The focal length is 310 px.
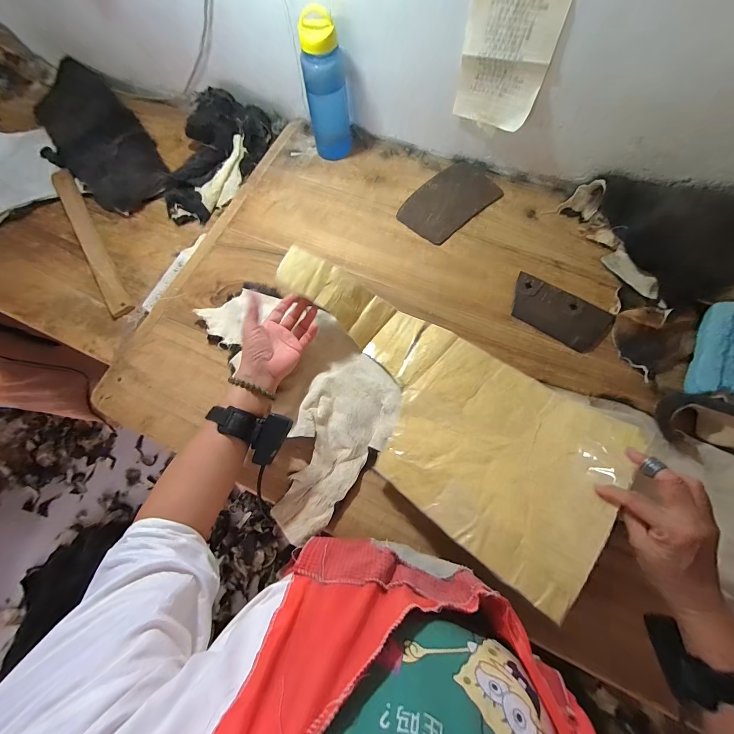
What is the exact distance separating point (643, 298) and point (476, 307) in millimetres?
294

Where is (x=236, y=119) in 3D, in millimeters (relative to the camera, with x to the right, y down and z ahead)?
(-310, -585, 742)

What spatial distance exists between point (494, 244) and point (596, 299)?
8.36 inches

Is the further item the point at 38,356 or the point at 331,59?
the point at 38,356

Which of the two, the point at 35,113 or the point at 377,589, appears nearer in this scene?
the point at 377,589

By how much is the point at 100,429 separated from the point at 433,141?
6.205 feet

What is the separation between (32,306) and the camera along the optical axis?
0.69 meters

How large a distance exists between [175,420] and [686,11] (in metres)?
0.93

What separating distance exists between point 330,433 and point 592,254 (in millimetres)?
594

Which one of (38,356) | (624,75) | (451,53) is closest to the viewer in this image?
(624,75)

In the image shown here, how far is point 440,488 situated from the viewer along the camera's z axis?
0.43 m

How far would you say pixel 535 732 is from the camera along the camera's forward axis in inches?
8.40

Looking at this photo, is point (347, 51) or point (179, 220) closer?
point (347, 51)

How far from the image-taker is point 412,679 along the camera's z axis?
22.1 cm

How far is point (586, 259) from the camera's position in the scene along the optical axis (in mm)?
597

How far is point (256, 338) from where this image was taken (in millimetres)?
447

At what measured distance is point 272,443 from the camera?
432 millimetres

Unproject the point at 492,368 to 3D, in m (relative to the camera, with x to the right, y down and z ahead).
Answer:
(0.210, 0.002, 0.525)

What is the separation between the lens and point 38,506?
1470mm

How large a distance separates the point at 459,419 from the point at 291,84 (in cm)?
82.4

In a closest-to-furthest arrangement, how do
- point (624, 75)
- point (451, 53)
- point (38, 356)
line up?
point (624, 75) → point (451, 53) → point (38, 356)

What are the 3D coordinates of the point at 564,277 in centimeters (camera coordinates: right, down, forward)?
(37.2, -16.8, 59.2)

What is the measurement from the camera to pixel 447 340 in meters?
0.54
